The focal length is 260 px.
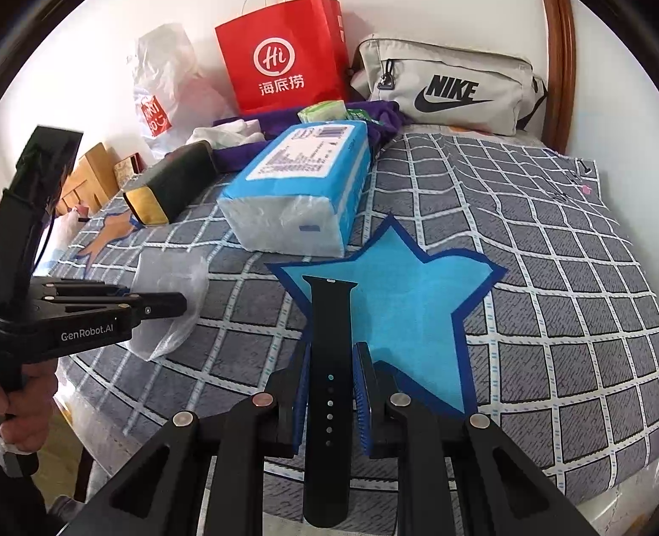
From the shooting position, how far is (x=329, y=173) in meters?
0.170

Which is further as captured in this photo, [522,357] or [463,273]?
[463,273]

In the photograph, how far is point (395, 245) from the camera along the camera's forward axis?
7.48 inches

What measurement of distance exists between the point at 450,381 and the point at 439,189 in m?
0.183

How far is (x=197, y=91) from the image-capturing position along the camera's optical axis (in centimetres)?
40.8

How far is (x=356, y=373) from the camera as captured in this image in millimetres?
93

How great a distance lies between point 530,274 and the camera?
0.489ft

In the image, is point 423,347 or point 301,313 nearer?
point 423,347

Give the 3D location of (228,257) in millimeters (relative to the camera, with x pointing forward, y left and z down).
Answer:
(210, 85, -10)

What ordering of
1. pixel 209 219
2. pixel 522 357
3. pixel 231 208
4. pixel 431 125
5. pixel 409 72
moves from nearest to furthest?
pixel 522 357, pixel 231 208, pixel 209 219, pixel 409 72, pixel 431 125

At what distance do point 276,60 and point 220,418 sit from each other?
54.5cm

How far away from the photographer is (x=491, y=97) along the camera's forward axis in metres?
0.318

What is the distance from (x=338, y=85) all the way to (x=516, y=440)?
1.779ft

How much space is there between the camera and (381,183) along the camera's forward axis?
252 mm

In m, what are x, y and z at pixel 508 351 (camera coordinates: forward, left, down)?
(0.116, -0.100, 0.045)

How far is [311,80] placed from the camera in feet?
1.316

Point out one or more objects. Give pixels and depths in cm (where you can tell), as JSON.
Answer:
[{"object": "grey Nike pouch", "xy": [445, 92], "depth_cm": 34.0}, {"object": "red paper bag", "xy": [284, 57]}, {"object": "black watch strap", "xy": [328, 308], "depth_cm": 13.1}, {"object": "blue tissue pack", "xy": [301, 184], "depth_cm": 16.4}]

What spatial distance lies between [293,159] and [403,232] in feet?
0.342
